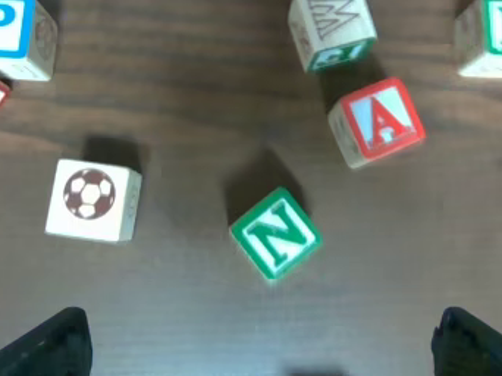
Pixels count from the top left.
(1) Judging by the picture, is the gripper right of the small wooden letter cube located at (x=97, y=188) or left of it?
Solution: right
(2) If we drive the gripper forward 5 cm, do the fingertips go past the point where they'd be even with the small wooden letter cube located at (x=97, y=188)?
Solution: no
